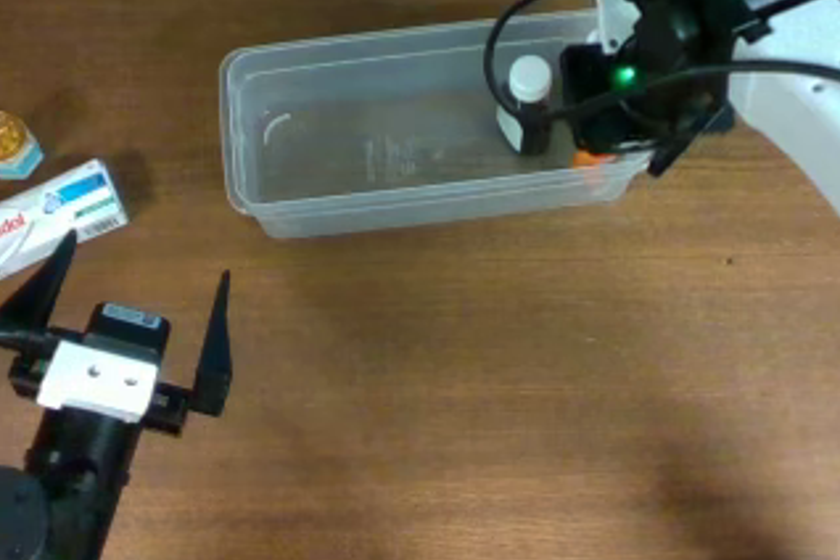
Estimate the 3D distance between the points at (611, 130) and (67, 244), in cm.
34.0
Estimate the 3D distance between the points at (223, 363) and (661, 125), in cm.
29.6
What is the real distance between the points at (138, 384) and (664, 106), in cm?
36.0
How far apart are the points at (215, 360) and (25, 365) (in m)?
0.107
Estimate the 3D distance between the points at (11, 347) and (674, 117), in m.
0.412
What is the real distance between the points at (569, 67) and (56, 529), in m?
0.383
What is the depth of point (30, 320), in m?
0.702
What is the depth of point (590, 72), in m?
0.735
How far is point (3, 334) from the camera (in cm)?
69.0
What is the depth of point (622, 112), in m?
0.725
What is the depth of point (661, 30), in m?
0.587
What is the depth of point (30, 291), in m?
0.710
